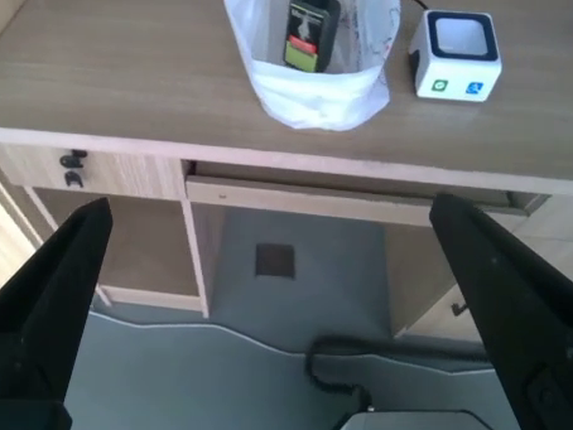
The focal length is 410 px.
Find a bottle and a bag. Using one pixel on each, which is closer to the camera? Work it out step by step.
Bottle: pixel (313, 18), depth ≈ 51.7 cm
Bag: pixel (330, 100), depth ≈ 46.6 cm
Compare the depths: 46.6 < 51.7
Answer: bag
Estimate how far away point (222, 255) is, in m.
1.24
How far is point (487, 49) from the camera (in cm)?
53.1
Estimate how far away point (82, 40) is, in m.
0.62
